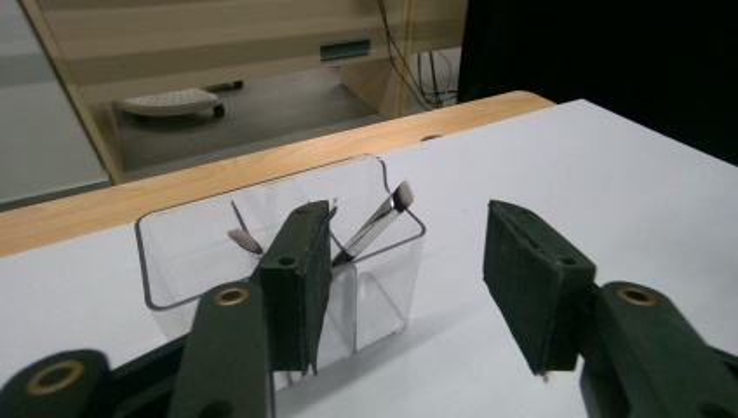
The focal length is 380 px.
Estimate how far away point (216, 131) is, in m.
1.658
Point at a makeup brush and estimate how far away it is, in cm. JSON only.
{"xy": [347, 255], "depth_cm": 18.6}
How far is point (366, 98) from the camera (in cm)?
193.1
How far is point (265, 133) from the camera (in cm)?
165.9
